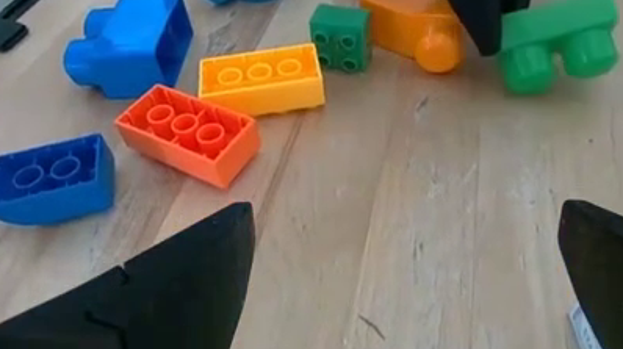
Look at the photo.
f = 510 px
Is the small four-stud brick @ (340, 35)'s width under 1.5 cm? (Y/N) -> N.
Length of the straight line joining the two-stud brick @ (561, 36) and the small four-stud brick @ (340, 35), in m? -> 0.117 m.
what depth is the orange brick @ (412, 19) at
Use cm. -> 28.9 cm.
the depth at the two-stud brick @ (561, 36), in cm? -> 25.9 cm.
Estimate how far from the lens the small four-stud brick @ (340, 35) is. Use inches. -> 11.2 in.
